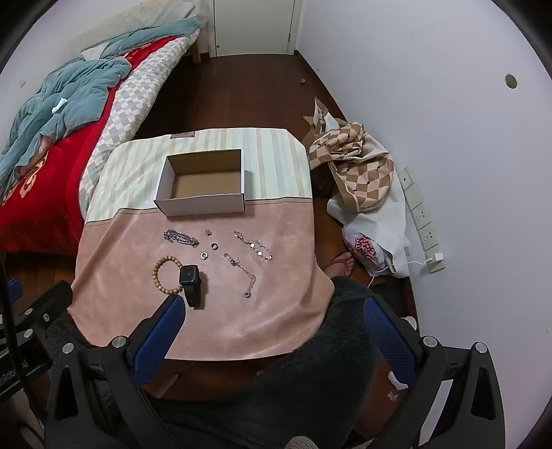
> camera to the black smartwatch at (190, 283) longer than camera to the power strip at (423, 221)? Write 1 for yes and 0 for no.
0
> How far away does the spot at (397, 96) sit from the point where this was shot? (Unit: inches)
Estimated at 26.3 in.
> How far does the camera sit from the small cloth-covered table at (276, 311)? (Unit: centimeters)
It's roughly 36.9 cm from the lens.
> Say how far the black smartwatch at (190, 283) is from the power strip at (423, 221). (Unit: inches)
Straight line: 32.4 in.
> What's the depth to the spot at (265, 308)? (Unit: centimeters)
37.1 cm, roughly.
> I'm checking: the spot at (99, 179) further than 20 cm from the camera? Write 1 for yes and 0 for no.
1
